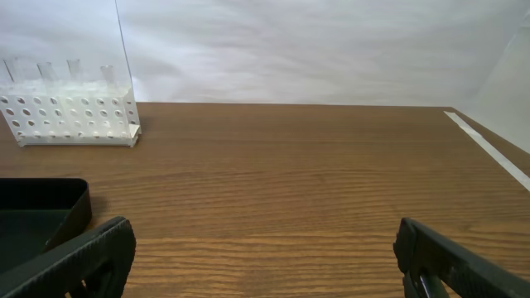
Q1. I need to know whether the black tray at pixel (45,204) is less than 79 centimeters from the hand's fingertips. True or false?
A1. True

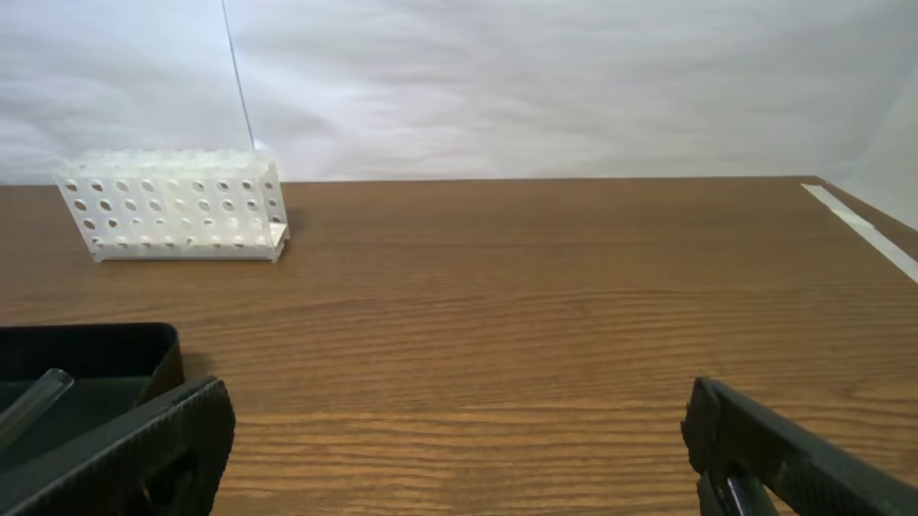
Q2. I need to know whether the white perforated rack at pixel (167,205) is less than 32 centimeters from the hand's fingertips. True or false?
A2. False

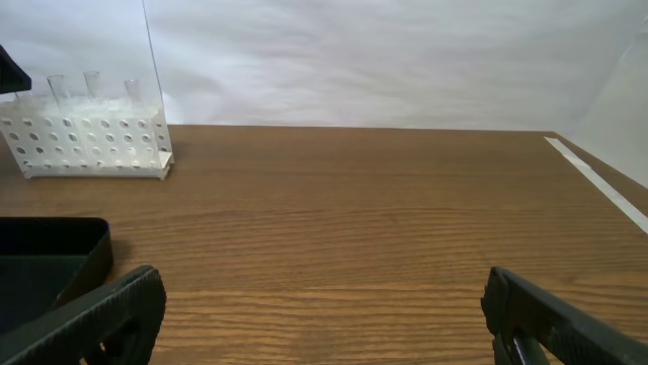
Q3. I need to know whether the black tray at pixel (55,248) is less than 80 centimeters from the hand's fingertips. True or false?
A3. True

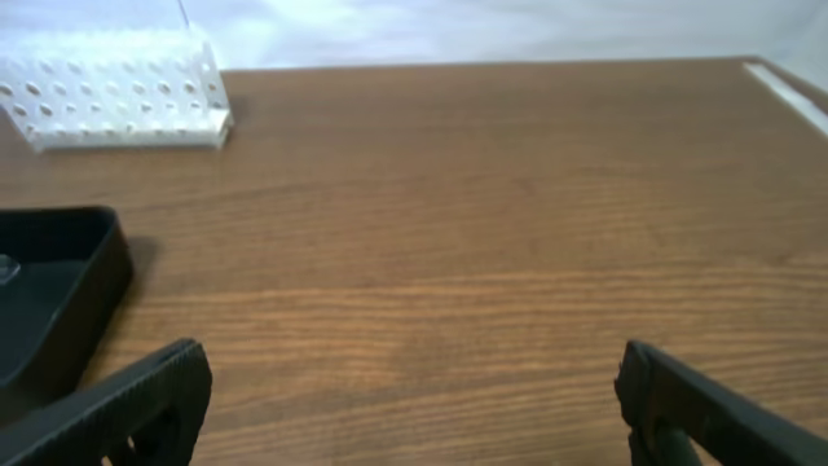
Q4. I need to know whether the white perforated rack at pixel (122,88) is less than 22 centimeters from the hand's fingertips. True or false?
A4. False

